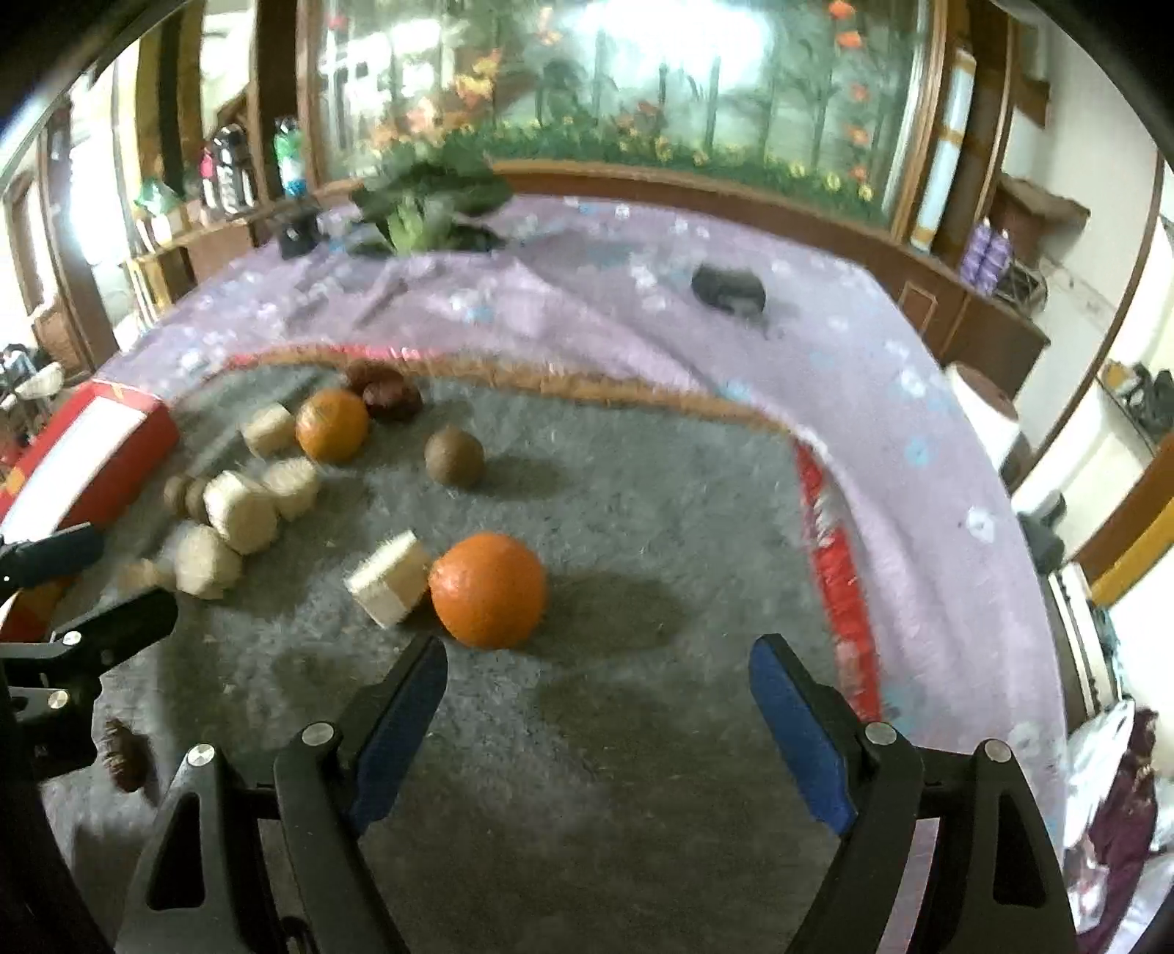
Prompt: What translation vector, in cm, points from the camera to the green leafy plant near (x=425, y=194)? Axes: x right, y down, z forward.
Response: (-14.5, -28.6, 29.8)

